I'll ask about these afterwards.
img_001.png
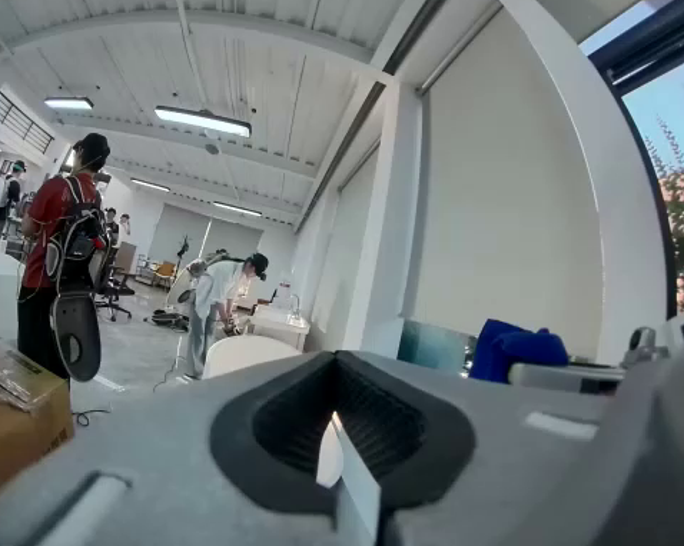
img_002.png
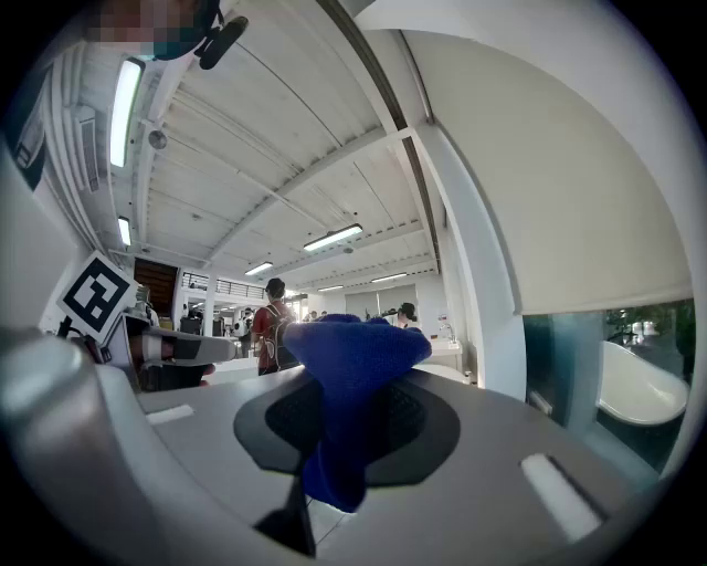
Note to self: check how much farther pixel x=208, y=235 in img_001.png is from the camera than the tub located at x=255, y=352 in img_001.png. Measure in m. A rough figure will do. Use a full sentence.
The depth gap between the tub located at x=255, y=352 in img_001.png and the farther pixel x=208, y=235 in img_001.png is 2.8 m.
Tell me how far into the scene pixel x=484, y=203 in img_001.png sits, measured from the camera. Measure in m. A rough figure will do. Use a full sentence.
The estimated depth of pixel x=484, y=203 in img_001.png from the camera is 0.7 m.
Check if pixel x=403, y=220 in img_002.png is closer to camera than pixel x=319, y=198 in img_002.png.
no
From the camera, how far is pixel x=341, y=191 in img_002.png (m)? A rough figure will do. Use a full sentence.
The picture puts pixel x=341, y=191 in img_002.png at a depth of 2.1 m.
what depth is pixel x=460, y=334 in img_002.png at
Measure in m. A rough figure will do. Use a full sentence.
Pixel x=460, y=334 in img_002.png has a depth from the camera of 2.0 m.
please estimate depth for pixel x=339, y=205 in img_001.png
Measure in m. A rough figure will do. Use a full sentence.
The picture puts pixel x=339, y=205 in img_001.png at a depth of 2.7 m.
